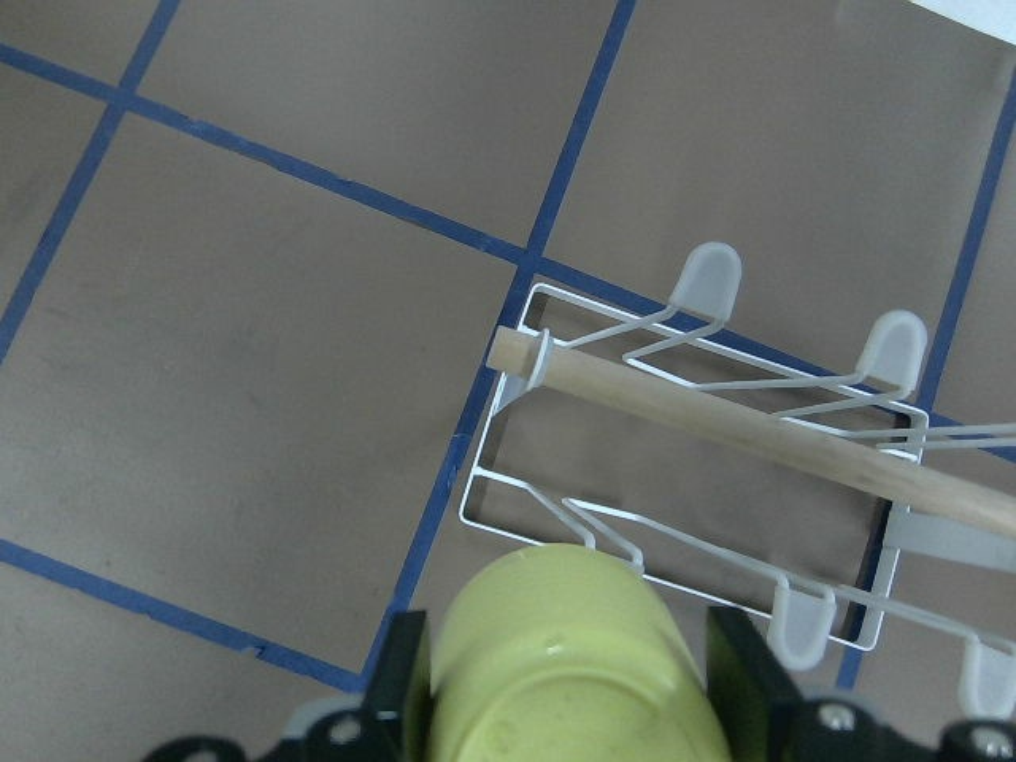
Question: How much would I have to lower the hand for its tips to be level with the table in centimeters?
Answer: 22.7

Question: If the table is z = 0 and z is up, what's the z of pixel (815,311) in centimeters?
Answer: 0.0

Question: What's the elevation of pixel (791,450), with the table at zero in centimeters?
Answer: 17.3

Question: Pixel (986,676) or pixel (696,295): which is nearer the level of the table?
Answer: pixel (986,676)

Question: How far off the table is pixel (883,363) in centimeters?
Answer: 15.8

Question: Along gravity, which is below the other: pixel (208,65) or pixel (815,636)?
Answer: pixel (208,65)

